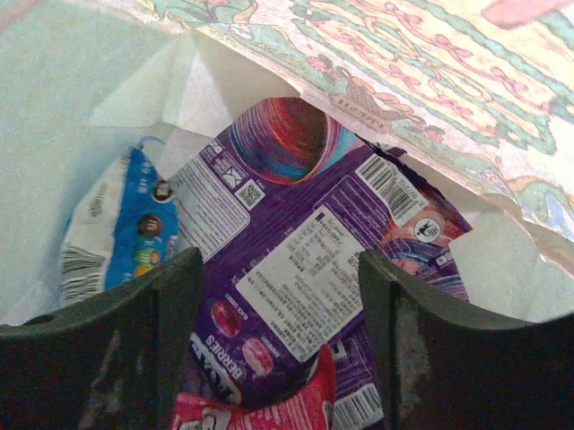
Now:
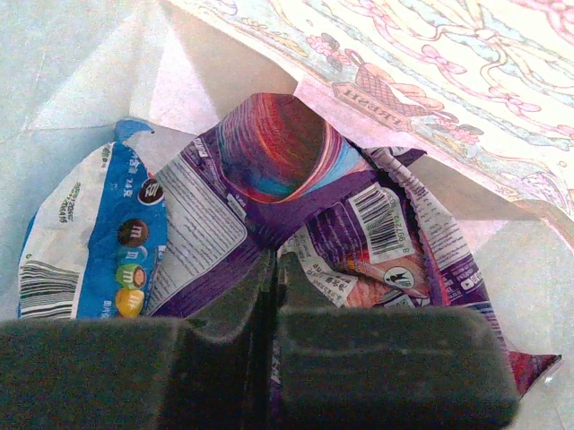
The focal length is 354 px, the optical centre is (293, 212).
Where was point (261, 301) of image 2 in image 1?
on the gripper
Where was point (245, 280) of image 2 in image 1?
on the gripper
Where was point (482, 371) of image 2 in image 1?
on the gripper
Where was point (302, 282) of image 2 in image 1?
on the gripper
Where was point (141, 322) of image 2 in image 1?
on the gripper
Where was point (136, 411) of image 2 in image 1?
on the gripper
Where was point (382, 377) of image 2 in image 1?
on the gripper
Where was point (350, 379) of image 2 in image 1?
on the gripper
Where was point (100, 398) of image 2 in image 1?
on the gripper
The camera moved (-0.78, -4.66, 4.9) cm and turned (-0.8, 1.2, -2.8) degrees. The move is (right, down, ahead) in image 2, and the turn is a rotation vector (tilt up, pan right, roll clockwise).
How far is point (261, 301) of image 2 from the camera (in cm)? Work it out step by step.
Same point in image 1: it moves with the camera, so can't triangulate
Estimated depth ≈ 9.1 cm
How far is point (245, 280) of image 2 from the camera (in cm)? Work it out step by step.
Same point in image 1: it moves with the camera, so can't triangulate
Estimated depth ≈ 10.3 cm
